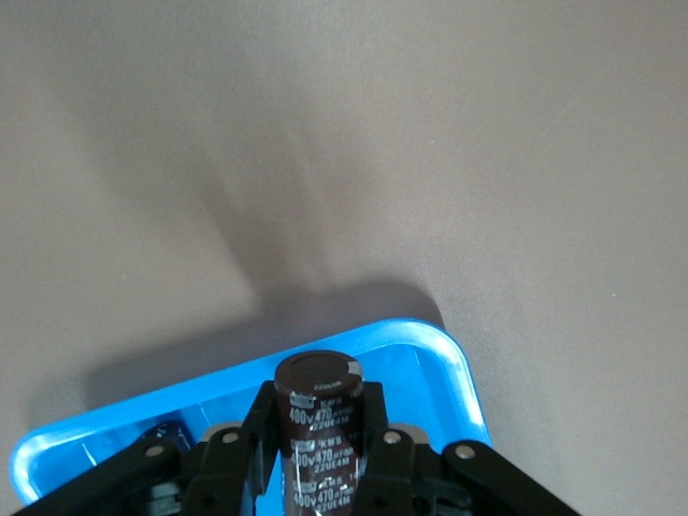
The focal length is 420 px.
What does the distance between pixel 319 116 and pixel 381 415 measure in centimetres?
14.2

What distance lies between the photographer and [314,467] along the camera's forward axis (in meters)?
0.133

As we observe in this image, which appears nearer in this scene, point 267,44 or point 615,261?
point 267,44

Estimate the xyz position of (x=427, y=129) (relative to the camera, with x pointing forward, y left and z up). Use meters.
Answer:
(0.206, -0.040, 0.066)

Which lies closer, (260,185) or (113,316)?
(260,185)

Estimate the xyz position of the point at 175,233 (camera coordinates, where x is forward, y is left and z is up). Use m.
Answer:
(0.221, 0.091, 0.015)

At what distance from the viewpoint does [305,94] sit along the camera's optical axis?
20.2 centimetres

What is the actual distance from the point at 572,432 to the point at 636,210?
0.139 meters

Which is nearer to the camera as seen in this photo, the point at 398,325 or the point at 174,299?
the point at 398,325

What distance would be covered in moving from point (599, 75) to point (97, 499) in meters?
0.251

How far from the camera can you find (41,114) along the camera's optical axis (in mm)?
205

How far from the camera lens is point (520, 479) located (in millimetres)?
98

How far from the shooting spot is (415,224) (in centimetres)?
21.9

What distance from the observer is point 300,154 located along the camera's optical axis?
0.688 ft

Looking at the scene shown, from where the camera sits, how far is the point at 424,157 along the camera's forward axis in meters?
0.210

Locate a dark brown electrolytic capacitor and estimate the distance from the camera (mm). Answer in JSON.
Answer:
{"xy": [319, 424], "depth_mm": 130}

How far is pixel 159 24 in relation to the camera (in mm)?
193

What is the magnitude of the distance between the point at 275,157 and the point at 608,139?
16.7cm
